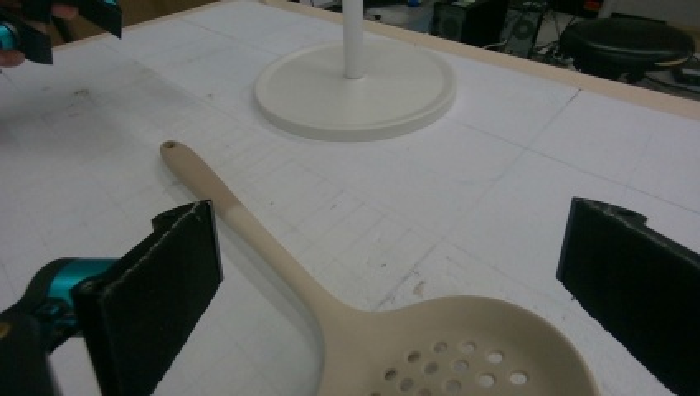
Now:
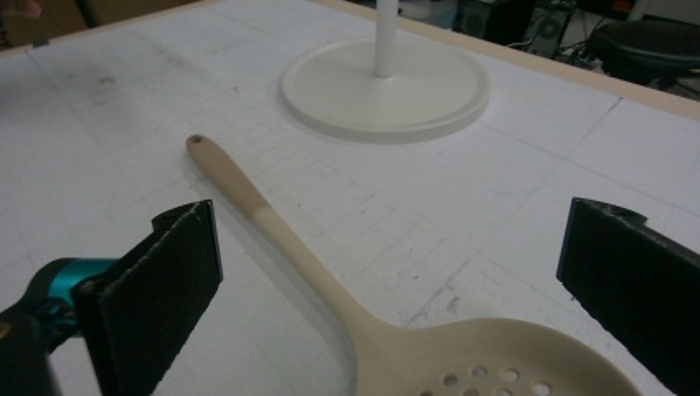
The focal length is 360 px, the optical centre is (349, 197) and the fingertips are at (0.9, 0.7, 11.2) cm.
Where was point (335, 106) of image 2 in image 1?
[307, 108]
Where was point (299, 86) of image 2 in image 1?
[272, 91]
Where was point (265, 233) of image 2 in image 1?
[238, 231]
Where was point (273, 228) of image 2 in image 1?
[246, 226]
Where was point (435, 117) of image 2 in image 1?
[403, 115]
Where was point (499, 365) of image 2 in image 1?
[459, 339]
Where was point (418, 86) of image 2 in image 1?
[387, 86]
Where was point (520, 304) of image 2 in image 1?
[483, 284]
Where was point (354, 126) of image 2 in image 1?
[324, 126]
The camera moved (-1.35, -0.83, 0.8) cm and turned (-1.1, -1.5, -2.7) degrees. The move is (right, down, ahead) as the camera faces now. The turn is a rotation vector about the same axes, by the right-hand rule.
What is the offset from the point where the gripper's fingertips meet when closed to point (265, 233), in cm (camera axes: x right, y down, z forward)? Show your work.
Match in image 1: (238, 231)
Lens distortion: small
Corrected for the turn = (238, 231) rotated by (1.1, 1.5, 2.7) degrees = (247, 219)
Shift in x = 247 - 265 = -18 px
Pixels from centre = 247 - 349 = -102 px
Depth = (focal length * move right - pixels from centre * move ahead) / shift = (360 * (-1.35) - (-102) * 0.8) / (-18) = (-486 - (-81.6)) / (-18) = -404.4 / (-18) = 22.5 cm
Right of the camera = (x - centre x) * depth / focal length = (265 - 349) * 22.5 / 360 = -5.2 cm
Down from the camera = (y - centre y) * depth / focal length = (233 - 197) * 22.5 / 360 = 2.2 cm
From the fingertips = (right, down, depth) - fingertips = (-5.2, 2.2, 22.5) - (0.9, 0.7, 11.2) = (-6.1, 1.5, 11.3) cm
Between the fingers? no
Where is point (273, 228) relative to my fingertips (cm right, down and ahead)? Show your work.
Match in image 1: (246, 226)
Lens distortion: small
Corrected for the turn = (246, 226) rotated by (1.1, 1.5, 2.7) degrees = (255, 214)
Shift in x = 255 - 273 = -18 px
Pixels from centre = 255 - 349 = -94 px
Depth = (focal length * move right - pixels from centre * move ahead) / shift = (360 * (-1.35) - (-94) * 0.8) / (-18) = (-486 - (-75.2)) / (-18) = -410.8 / (-18) = 22.8 cm
Right of the camera = (x - centre x) * depth / focal length = (273 - 349) * 22.8 / 360 = -4.8 cm
Down from the camera = (y - centre y) * depth / focal length = (228 - 197) * 22.8 / 360 = 2.0 cm
From the fingertips = (right, down, depth) - fingertips = (-4.8, 2.0, 22.8) - (0.9, 0.7, 11.2) = (-5.7, 1.3, 11.6) cm
Between the fingers? no
